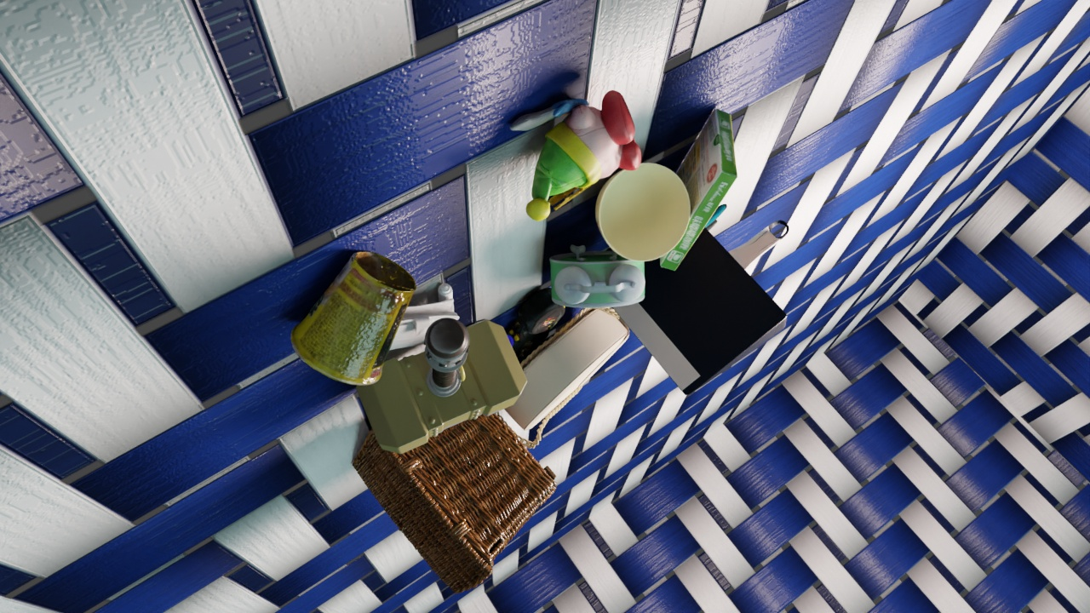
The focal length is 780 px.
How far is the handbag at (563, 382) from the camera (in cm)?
120.8
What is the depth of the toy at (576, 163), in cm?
79.1
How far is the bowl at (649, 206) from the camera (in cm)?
97.0
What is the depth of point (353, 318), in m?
0.722
